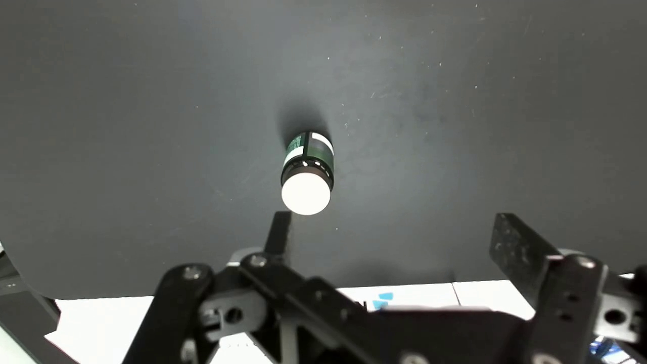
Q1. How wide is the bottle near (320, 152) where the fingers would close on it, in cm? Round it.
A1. 6 cm.

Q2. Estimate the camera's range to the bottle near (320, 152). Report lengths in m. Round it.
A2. 0.45 m.

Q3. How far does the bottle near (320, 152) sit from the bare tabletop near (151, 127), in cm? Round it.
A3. 24 cm.

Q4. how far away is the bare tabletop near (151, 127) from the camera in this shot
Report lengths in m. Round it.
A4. 0.50 m.

